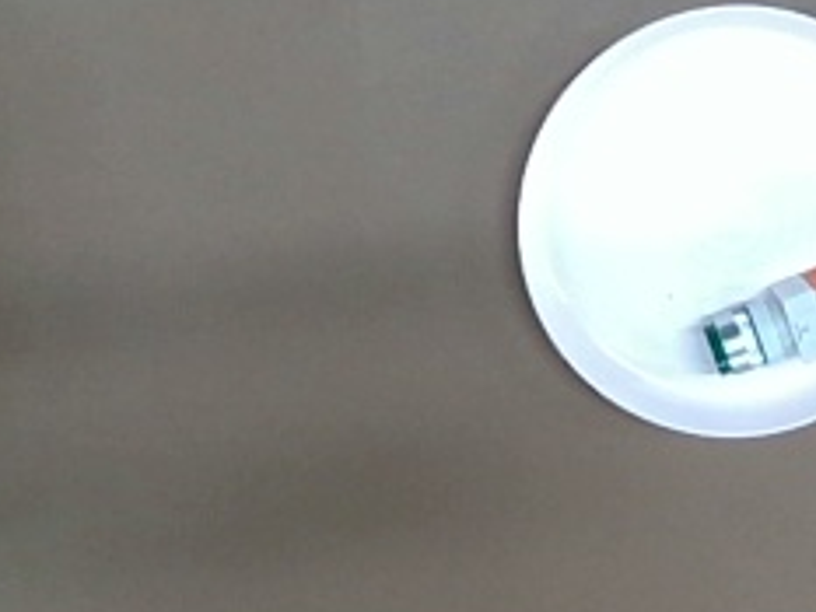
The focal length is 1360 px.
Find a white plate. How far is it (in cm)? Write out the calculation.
Location: (737, 152)
Edges: (735, 8), (735, 435)
Size in pixels = 435 − 8 = 427 px
Real size ≈ 18.3 cm
Distance from the camera = focal length × real size / size in pixels = 1360 × 18.3 / 427 = 58.3 cm
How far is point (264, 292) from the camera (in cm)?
59.5
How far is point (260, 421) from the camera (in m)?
0.60
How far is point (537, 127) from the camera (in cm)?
58.5
